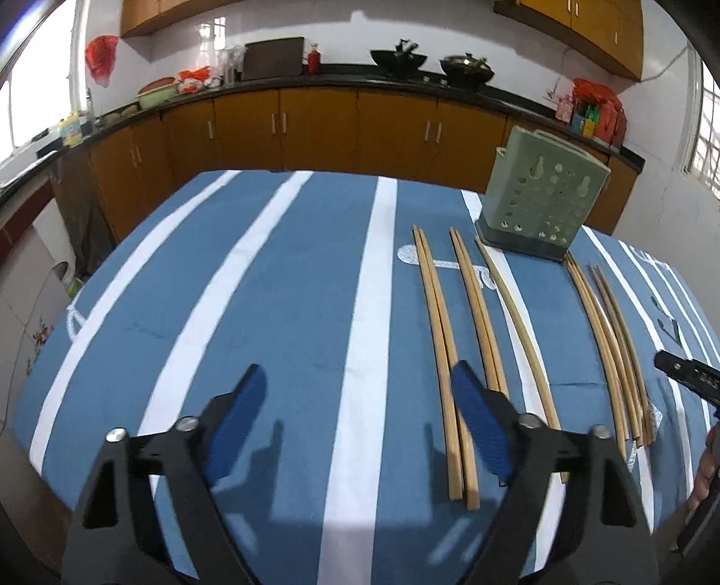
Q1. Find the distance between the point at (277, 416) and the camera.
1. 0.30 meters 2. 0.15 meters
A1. 2

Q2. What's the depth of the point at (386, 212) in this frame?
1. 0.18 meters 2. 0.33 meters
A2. 2

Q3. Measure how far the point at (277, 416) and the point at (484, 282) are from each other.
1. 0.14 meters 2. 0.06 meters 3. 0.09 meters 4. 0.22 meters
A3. 4

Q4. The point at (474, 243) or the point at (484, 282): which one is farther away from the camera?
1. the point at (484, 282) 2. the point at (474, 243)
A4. 2

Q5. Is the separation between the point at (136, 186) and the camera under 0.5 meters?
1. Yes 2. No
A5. 2

